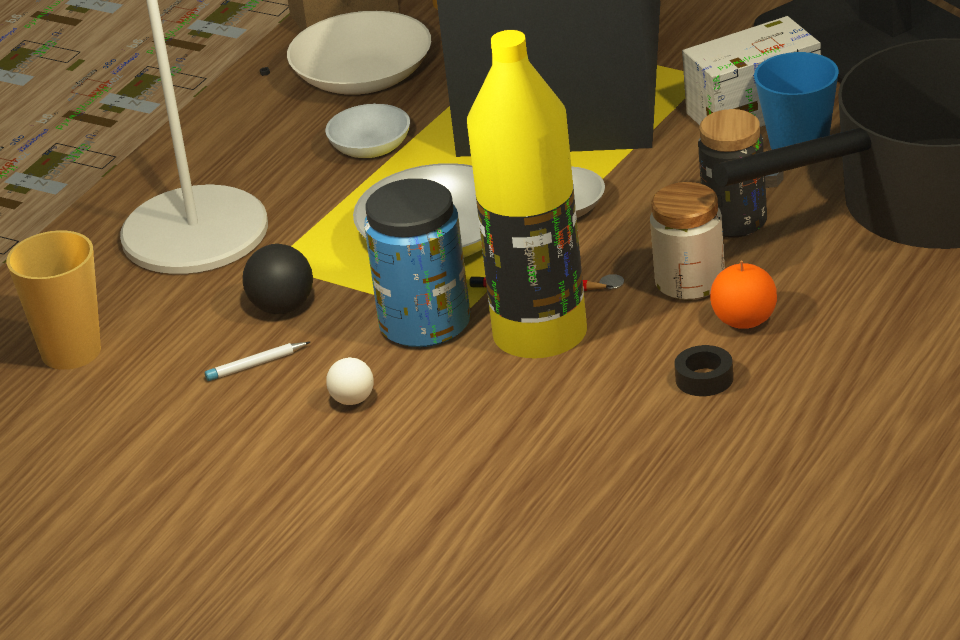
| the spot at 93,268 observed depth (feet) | 9.0 |
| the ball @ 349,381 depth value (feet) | 8.7 |
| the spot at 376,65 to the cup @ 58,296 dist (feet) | 1.9 |
